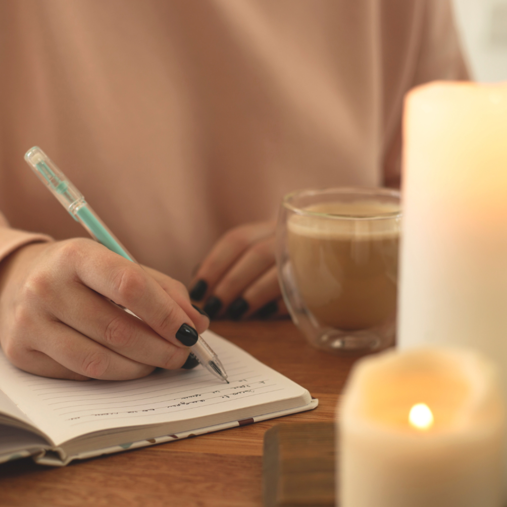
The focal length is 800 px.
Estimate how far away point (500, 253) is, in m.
0.261
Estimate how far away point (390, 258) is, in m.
0.408
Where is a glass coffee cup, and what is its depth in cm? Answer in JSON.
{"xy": [340, 265], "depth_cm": 41.0}
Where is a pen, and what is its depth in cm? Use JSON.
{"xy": [102, 233], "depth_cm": 40.4}
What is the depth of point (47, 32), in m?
0.528
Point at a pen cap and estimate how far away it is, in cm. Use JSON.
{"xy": [54, 178], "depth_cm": 40.7}
